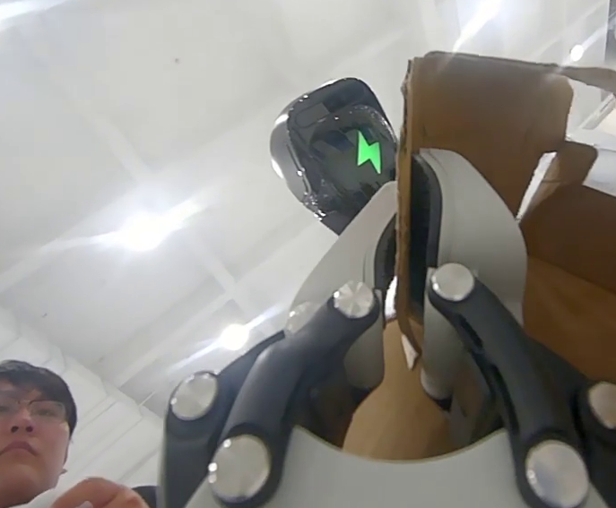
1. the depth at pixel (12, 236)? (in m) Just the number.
4.994
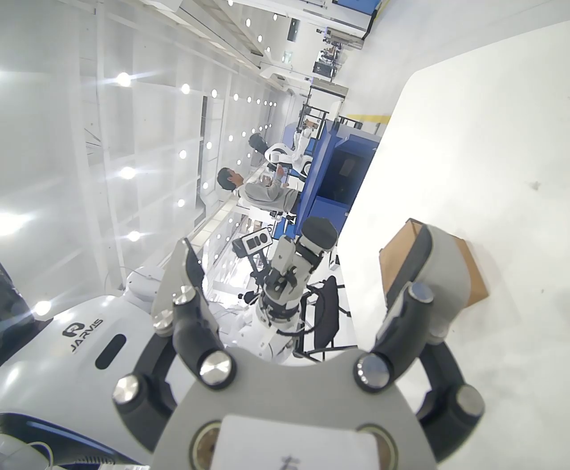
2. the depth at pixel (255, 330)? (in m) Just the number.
0.355
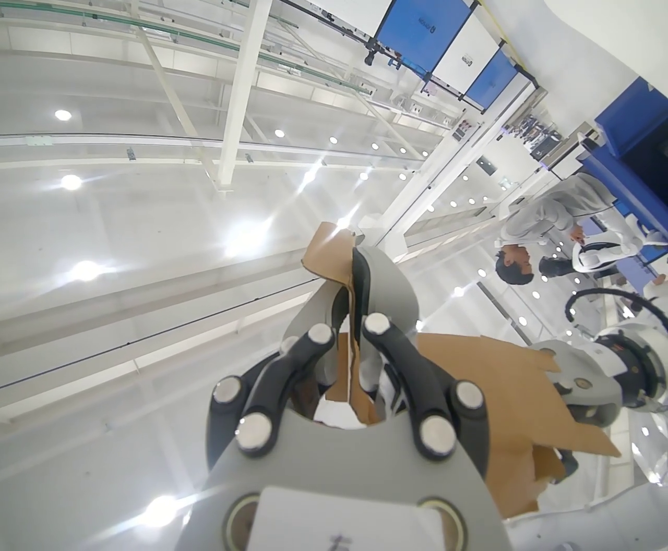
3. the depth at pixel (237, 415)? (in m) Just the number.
0.067
